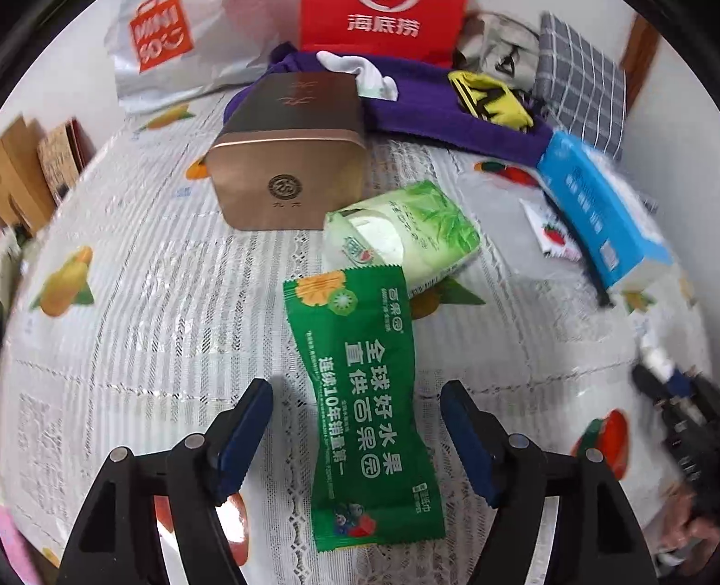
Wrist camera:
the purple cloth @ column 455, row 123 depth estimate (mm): 212
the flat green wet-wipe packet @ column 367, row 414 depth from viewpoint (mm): 105
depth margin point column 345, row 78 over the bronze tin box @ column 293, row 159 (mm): 43
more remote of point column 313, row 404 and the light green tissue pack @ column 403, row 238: light green tissue pack @ column 403, row 238
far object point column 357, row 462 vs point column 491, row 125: point column 491, row 125
